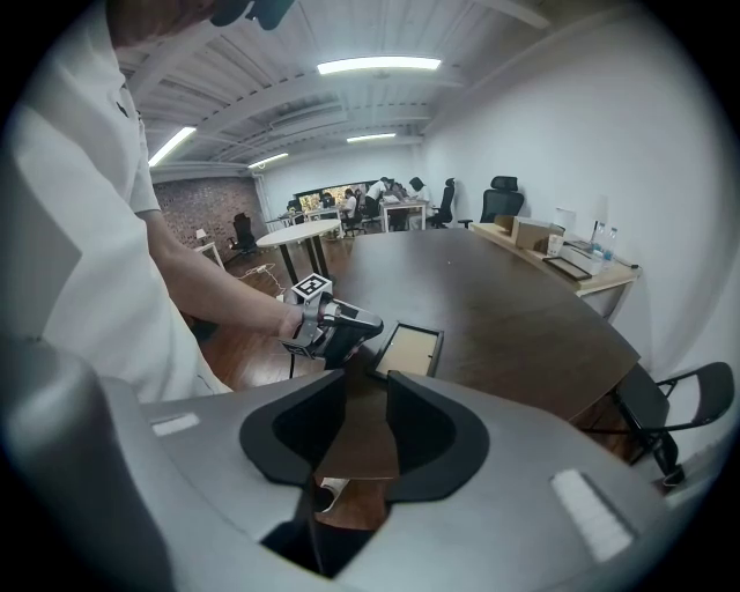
When you look at this photo, can you tell me which of the two, the surface at [439, 289] or the surface at [290, 343], is positioned farther away from the camera that took it? Answer in JSON. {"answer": "surface at [439, 289]"}
What distance separates the surface at [487, 380] from the camera, in cm? Answer in JSON. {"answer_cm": 24.4}
depth of the surface at [362, 306]
(Unit: cm) Answer in JSON. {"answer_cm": 45.9}
Checking: how far is the surface at [498, 193] from the surface at [487, 380], in cm? Answer in JSON. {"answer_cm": 212.8}
How far is the surface at [528, 347] to the surface at [424, 198], in cm? Answer in JSON. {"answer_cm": 298.7}
Guess how far the surface at [424, 198] is from the lens. (Unit: cm) Answer in JSON. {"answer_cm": 265.2}
Now find how far the surface at [439, 289] is from the surface at [362, 306]. (Unit: cm) Answer in JSON. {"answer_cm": 22.8}
